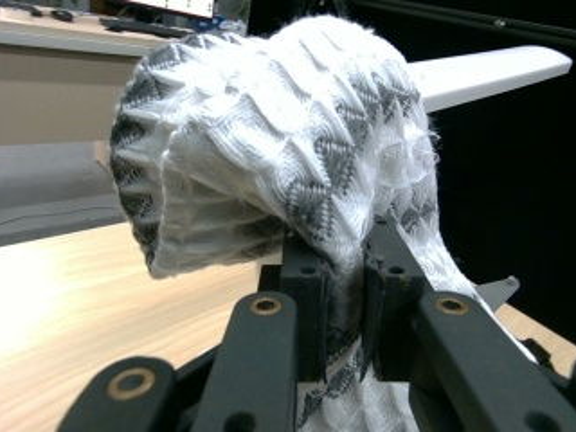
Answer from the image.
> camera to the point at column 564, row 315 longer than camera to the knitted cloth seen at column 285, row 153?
Yes
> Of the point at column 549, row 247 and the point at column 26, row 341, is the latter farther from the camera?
No
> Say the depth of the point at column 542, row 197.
108.7 centimetres
